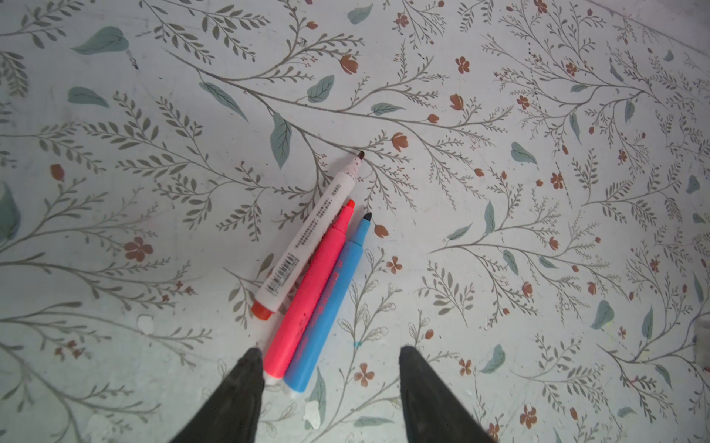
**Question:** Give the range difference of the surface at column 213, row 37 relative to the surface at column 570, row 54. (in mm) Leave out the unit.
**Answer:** -94

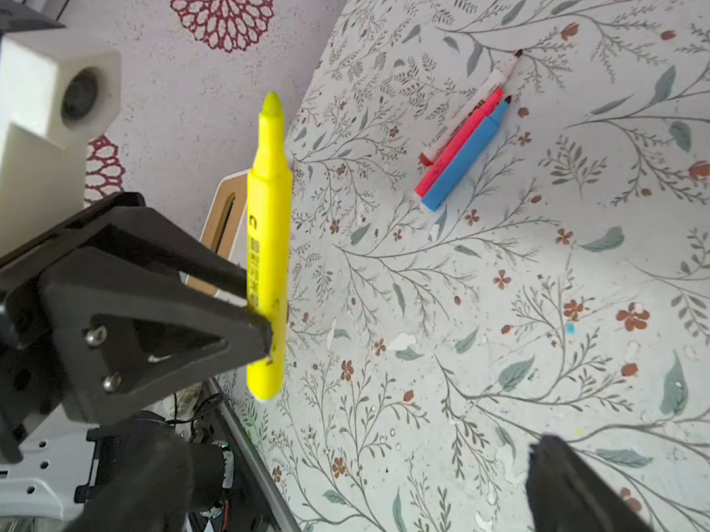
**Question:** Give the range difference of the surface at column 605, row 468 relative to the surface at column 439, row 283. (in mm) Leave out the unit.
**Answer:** -123

